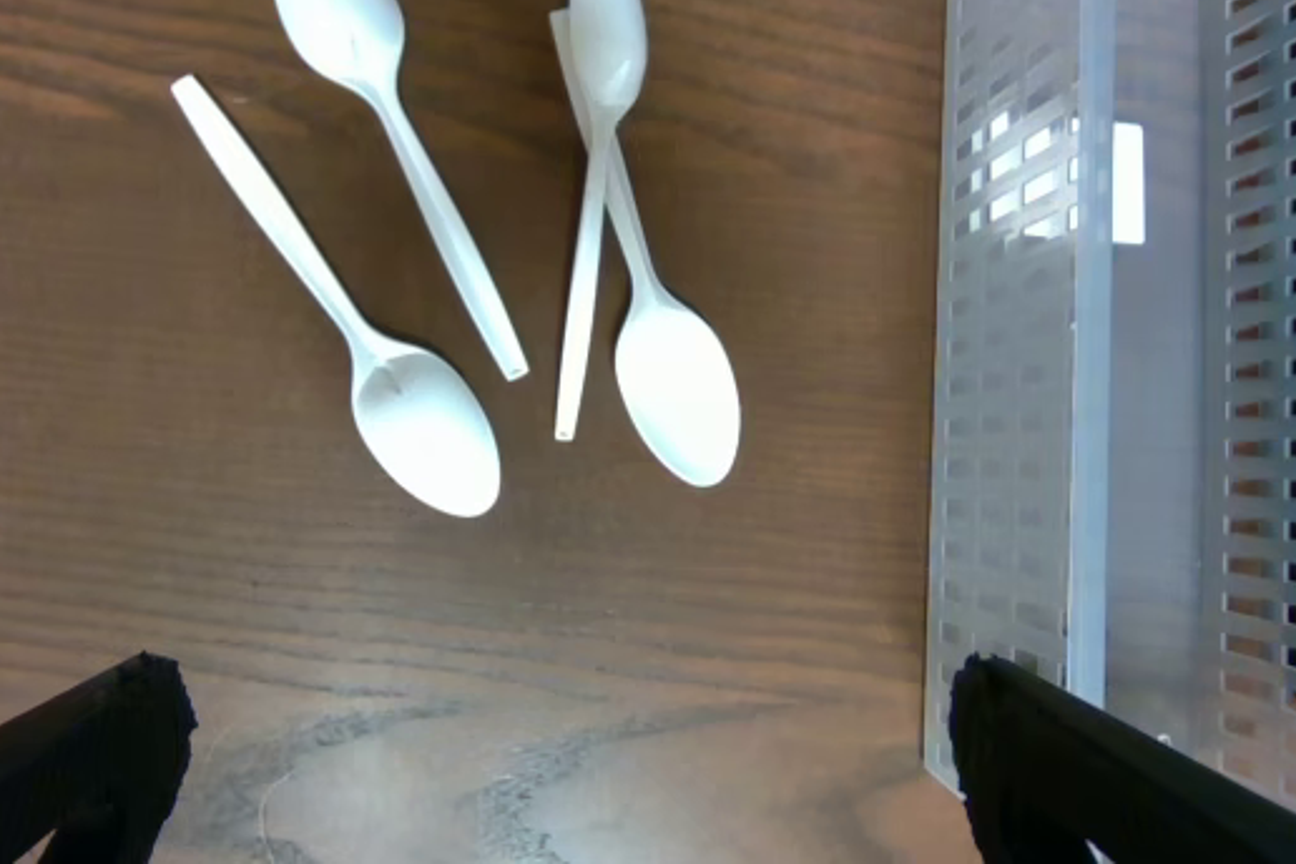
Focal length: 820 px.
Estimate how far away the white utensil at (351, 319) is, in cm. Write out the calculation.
True span ≈ 16.9 cm
Endpoints: (190, 76), (481, 513)
Apparent span = √((481 − 190)² + (513 − 76)²) = 525 px
Distance = focal length × true span ÷ apparent span = 820 × 16.9 ÷ 525 = 26.4 cm
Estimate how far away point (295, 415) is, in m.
0.260
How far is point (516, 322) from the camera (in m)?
0.270
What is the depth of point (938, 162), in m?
0.291
